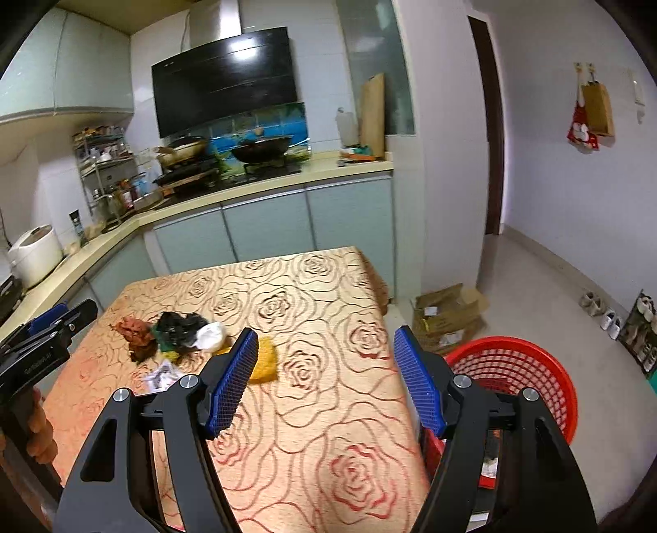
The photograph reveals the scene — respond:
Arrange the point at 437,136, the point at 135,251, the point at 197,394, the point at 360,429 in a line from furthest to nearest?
the point at 135,251 → the point at 437,136 → the point at 360,429 → the point at 197,394

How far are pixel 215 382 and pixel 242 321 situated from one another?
330 millimetres

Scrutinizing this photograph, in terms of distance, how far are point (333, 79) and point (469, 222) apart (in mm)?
1152

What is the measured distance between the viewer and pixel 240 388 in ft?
0.292

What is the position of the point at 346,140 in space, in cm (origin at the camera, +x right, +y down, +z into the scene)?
(12.1, -77.4, 136.9)

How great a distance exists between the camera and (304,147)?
140.8cm

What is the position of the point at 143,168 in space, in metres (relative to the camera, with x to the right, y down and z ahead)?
(-1.188, -0.656, 1.229)

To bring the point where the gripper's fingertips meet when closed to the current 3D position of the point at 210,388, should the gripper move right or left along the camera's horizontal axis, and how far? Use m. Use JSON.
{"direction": "left", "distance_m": 0.040}

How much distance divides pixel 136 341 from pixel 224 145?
138.1 centimetres

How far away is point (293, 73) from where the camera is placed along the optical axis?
109.0 centimetres

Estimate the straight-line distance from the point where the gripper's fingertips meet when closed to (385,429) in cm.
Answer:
15.5

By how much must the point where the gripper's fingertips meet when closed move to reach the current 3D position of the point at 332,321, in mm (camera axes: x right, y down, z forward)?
(8, 38, 233)

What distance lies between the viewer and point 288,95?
1.161 m

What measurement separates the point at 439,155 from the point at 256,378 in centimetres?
84.7

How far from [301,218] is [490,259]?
146.0cm

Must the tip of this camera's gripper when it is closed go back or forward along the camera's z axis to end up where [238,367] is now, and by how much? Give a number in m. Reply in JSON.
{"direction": "back", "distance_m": 0.039}

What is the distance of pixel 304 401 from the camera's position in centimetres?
25.1

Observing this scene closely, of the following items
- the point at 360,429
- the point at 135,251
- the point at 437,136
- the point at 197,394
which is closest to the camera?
the point at 197,394

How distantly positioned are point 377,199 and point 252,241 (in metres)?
0.582

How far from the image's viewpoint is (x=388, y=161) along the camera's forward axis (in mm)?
996

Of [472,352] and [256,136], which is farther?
[256,136]

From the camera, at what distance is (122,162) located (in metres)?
1.056

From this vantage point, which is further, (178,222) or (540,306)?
(540,306)

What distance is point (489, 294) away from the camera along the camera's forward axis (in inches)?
51.39

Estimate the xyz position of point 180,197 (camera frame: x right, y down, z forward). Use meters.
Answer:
(-0.740, -0.369, 1.097)

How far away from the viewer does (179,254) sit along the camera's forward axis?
103.7 centimetres
